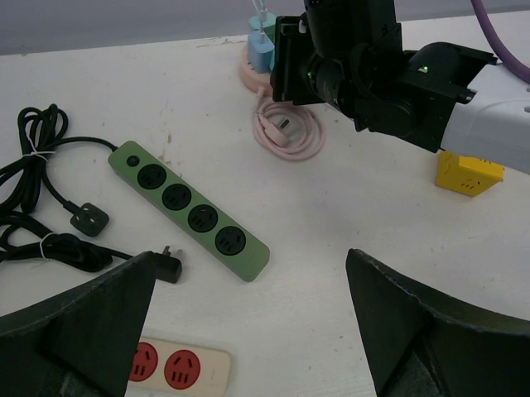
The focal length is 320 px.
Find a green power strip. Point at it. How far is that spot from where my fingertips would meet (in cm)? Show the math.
Where the fingertips would meet: at (252, 254), depth: about 14.8 cm
Green power strip: at (243, 254), depth: about 38.1 cm
Forward = object depth - fingertip depth = 38.1 - 14.8 = 23.3 cm
Right of the fingertips: about -2.3 cm
Down from the fingertips: about 3.8 cm
Distance = sqrt(forward^2 + right^2 + down^2) = sqrt(23.3^2 + (-2.3)^2 + 3.8^2) = 23.7 cm
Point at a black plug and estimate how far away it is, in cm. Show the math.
Pixel: (168, 265)
Opposite edges: (168, 246), (168, 282)
Apparent size = 282 - 246 = 36 px
True size: about 4.3 cm
Depth = focal length * true size / apparent size = 320 * 4.3 / 36 = 38.2 cm
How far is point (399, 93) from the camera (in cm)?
25.3
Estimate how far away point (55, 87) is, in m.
0.496
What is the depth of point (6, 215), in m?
0.391
